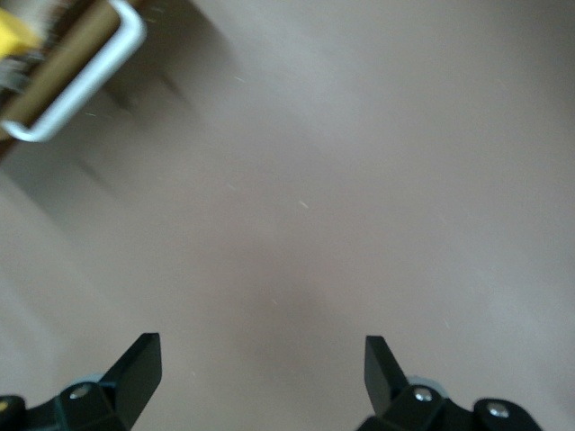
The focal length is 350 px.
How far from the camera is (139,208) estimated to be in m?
0.496

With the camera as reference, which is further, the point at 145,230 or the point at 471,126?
the point at 145,230

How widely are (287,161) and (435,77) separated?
0.728 feet

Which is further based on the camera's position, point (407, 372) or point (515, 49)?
point (407, 372)

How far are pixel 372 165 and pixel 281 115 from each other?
140 millimetres

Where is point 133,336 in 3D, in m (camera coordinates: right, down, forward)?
(-0.233, 0.184, 0.523)

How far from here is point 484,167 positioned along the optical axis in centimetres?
46.1

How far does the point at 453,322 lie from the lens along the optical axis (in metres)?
0.490

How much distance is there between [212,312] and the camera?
51.0 cm

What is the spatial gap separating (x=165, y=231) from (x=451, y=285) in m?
0.412

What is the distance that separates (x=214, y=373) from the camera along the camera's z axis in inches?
20.57

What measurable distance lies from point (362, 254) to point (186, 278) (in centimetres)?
25.4

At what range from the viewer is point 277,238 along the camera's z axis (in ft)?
1.608

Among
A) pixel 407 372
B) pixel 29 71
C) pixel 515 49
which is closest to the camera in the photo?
pixel 29 71

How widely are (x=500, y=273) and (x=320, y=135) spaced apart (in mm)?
314

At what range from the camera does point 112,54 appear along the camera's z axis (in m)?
0.318

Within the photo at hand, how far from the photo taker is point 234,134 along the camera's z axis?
1.560 ft

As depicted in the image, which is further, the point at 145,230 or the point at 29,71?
the point at 145,230

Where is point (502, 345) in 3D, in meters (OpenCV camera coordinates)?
(0.307, 0.186, 0.490)

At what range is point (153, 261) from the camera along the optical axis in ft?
1.658

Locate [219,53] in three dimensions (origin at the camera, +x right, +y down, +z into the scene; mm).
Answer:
(-91, -216, 463)

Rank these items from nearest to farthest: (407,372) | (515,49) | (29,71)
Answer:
(29,71), (515,49), (407,372)

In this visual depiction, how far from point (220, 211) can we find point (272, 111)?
15.4 centimetres
